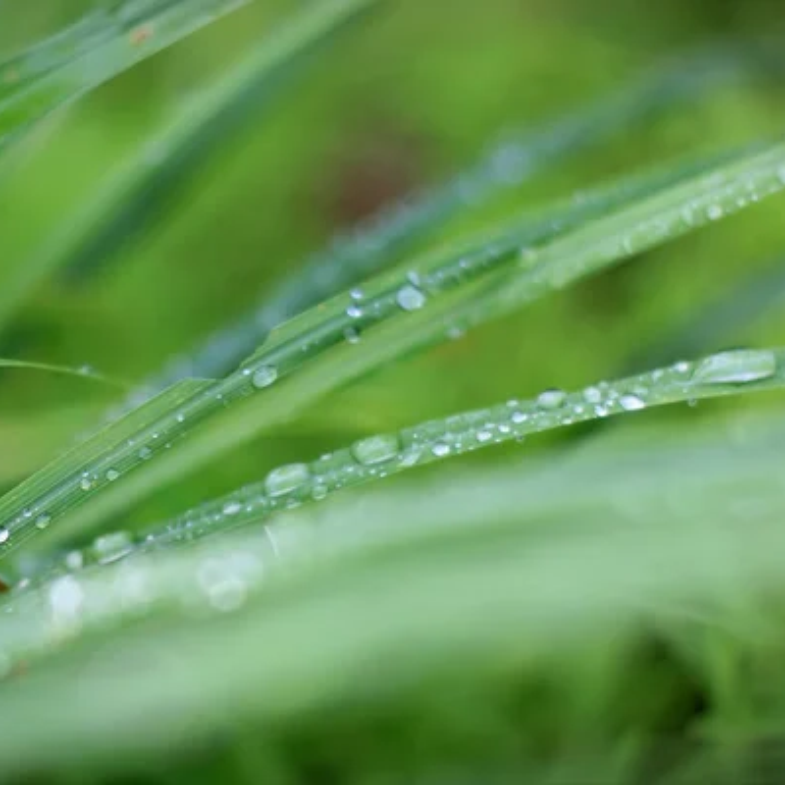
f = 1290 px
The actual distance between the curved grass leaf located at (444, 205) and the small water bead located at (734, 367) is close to 47 mm.
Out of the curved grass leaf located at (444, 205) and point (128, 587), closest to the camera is point (128, 587).
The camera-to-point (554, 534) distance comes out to 81 mm.
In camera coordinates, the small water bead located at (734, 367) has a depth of 96 mm.
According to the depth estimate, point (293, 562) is 80 mm from the camera.
